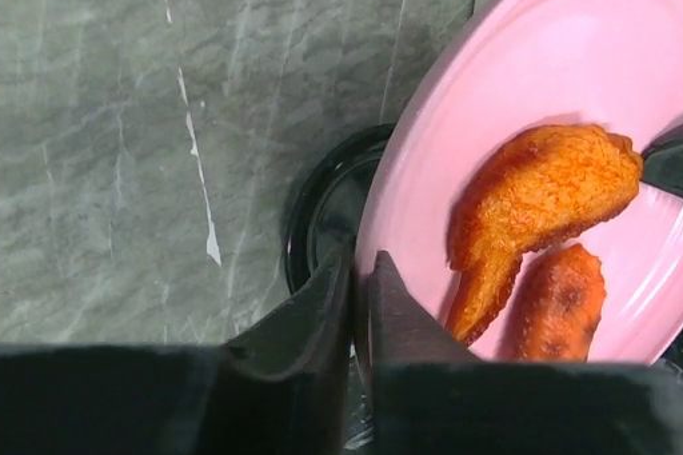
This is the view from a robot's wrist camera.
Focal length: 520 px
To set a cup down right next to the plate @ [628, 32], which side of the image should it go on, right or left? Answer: right
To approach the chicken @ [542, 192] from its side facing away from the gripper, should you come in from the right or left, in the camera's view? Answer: right
